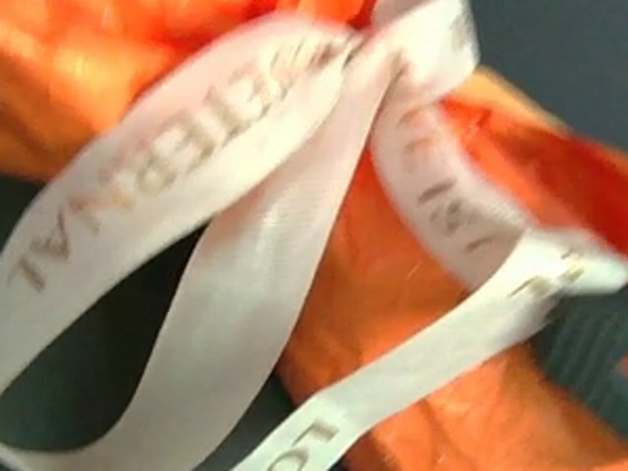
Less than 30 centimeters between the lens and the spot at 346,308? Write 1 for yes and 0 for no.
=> 1
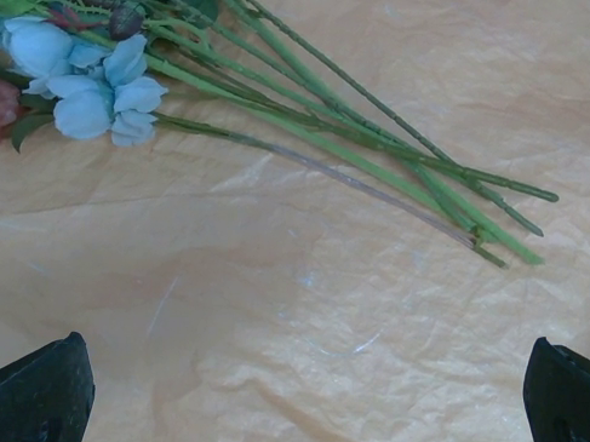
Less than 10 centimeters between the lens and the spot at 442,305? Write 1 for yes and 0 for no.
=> 0
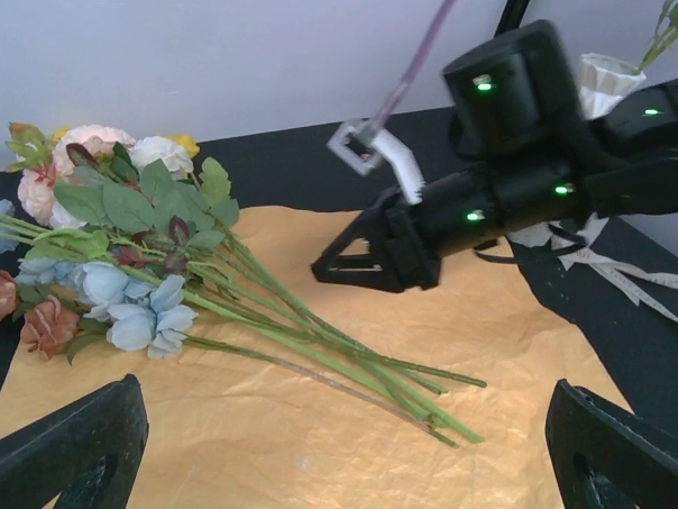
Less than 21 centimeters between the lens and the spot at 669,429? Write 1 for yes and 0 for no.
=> 0
